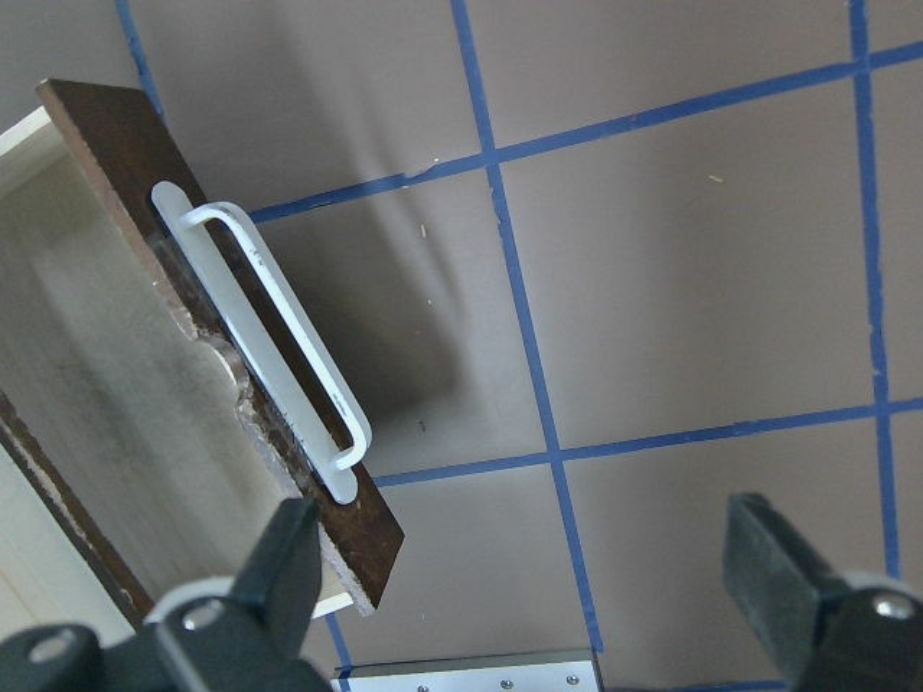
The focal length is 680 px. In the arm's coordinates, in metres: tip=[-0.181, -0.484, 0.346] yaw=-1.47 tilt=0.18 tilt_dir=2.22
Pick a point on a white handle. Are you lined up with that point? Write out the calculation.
White handle: pixel (183, 219)
Where the gripper would land: (573, 256)
Offset right in the picture: about -0.199 m
Offset up in the picture: about 0.044 m
Picture right, in the arm's axes = (cos(yaw), sin(yaw)) = (cos(-1.47), sin(-1.47)) = (0.101, -0.995)
Picture up, in the arm's axes = (-sin(yaw), cos(yaw)) = (0.995, 0.101)
Move = offset right * picture right + offset up * picture up = -0.199 * (0.101, -0.995) + 0.044 * (0.995, 0.101) = (0.024, 0.202) m
Target = tip + move = (-0.181, -0.484) + (0.024, 0.202) = (-0.157, -0.282) m
Length of the move = sqrt(0.024^2 + 0.202^2) = 0.203 m
Lined up (within 0.02 m)? 0.203 >= 0.02, so no
